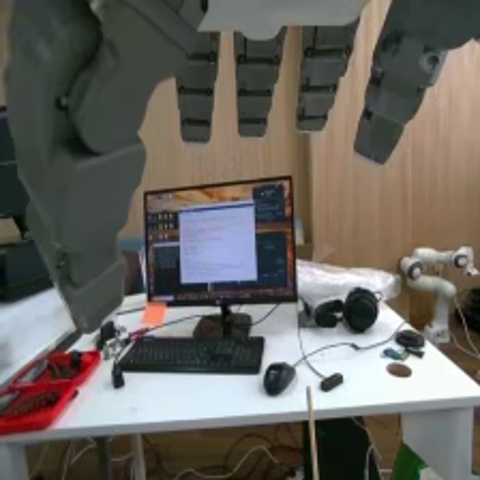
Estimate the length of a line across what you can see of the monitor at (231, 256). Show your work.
True span ~ 52.5 cm
Edge pixels: (146, 260), (293, 254)
Span in pixels = sqrt((293 - 146)**2 + (260 - 254)**2) = 147 px
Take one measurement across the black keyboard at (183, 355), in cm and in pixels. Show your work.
True span ~ 43.0 cm
Edge pixels: (125, 355), (262, 355)
Span in pixels = 262 - 125 = 137 px
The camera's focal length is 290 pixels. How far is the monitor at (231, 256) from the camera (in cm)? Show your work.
Depth = focal length * true span / span in pixels = 290 * 52.5 / 147 = 103.6 cm
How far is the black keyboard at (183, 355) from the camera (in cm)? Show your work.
Depth = focal length * true span / span in pixels = 290 * 43.0 / 137 = 91.0 cm
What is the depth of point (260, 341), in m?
0.916
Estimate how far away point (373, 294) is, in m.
0.954
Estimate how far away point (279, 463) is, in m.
1.499
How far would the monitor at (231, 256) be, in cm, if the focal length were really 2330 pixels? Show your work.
Depth = focal length * true span / span in pixels = 2330 * 52.5 / 147 = 832.1 cm
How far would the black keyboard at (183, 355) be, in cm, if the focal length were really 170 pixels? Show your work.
Depth = focal length * true span / span in pixels = 170 * 43.0 / 137 = 53.4 cm
